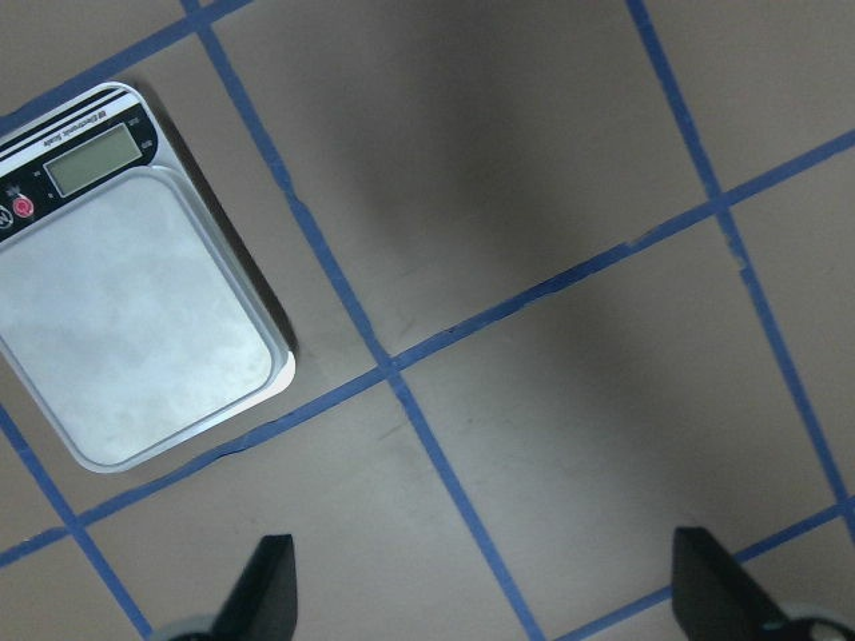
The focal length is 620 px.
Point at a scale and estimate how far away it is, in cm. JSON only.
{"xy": [135, 281], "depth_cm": 35.5}
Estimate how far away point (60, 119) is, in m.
0.353
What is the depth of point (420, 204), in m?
0.391
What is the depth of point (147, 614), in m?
0.432
